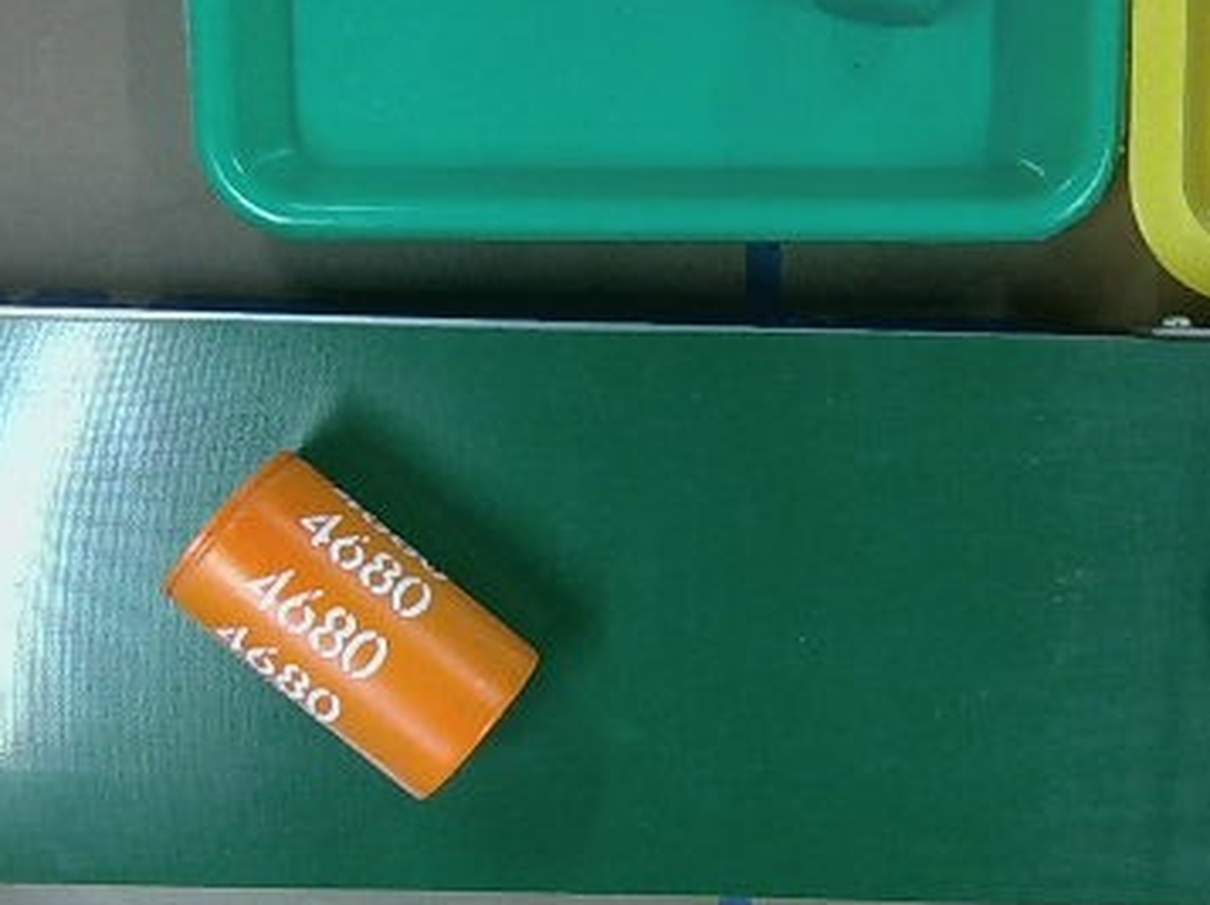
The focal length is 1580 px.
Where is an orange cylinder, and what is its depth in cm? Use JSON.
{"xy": [296, 577], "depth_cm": 38.1}
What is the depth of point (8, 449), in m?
0.397
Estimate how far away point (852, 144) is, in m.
0.450
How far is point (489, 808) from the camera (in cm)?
41.2
